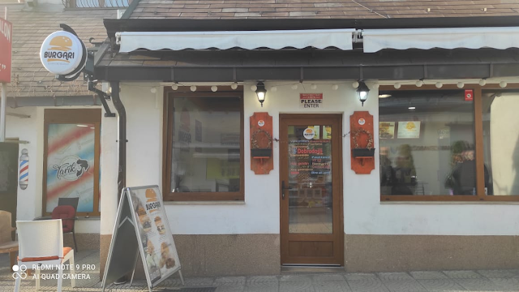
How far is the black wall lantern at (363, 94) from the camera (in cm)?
496.1
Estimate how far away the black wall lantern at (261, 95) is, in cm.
502.3
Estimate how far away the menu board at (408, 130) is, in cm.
551.6
